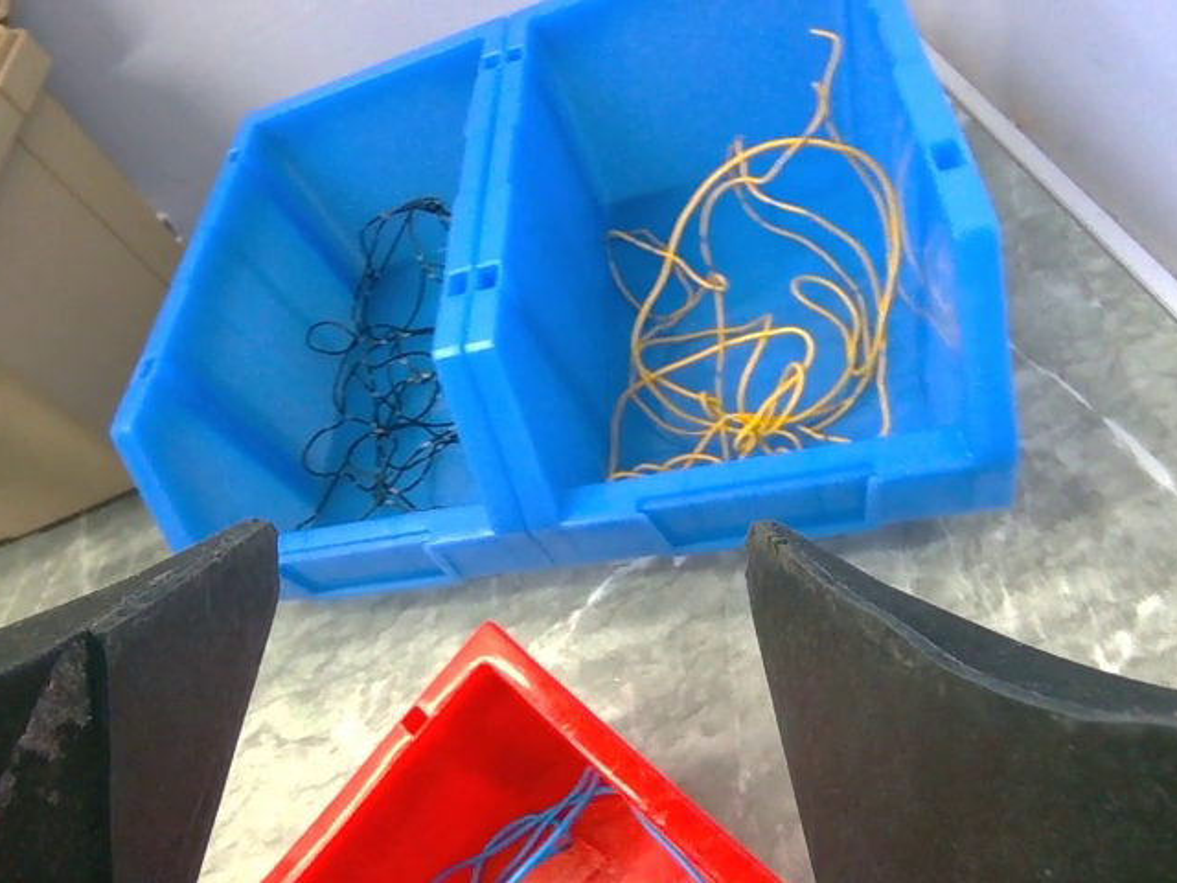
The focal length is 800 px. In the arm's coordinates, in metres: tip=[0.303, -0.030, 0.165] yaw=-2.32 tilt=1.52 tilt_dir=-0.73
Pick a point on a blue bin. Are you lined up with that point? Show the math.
Blue bin: at (922, 470)
Spot straight below the gripper: (698, 760)
Gap right in the image ~ 0.088 m
Gap up in the image ~ 0.060 m
Image right, in the arm's axes = (cos(yaw), sin(yaw)) = (cos(-2.32), sin(-2.32)) = (-0.681, -0.732)
Image up, in the arm's axes = (-sin(yaw), cos(yaw)) = (0.732, -0.681)
Move = gap right * image right + gap up * image up = 0.088 * (-0.681, -0.732) + 0.060 * (0.732, -0.681) = (-0.016, -0.105) m
New position = tip + move = (0.303, -0.030) + (-0.016, -0.105) = (0.287, -0.135) m
Length of the move = sqrt((-0.016)**2 + (-0.105)**2) = 0.106 m
Lined up (within 0.02 m)? 0.106 >= 0.02, so no
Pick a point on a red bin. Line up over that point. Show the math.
Red bin: at (480, 736)
Spot straight below the gripper: (698, 760)
Gap right in the image ~ -0.052 m
Gap up in the image ~ -0.002 m
Image right, in the arm's axes = (cos(yaw), sin(yaw)) = (cos(-2.32), sin(-2.32)) = (-0.681, -0.732)
Image up, in the arm's axes = (-sin(yaw), cos(yaw)) = (0.732, -0.681)
Move = gap right * image right + gap up * image up = -0.052 * (-0.681, -0.732) + (-0.002) * (0.732, -0.681) = (0.034, 0.039) m
New position = tip + move = (0.303, -0.030) + (0.034, 0.039) = (0.337, 0.009) m
Length of the move = sqrt(0.034**2 + 0.039**2) = 0.052 m
Lined up before moving (within 0.02 m)? 0.052 >= 0.02, so no
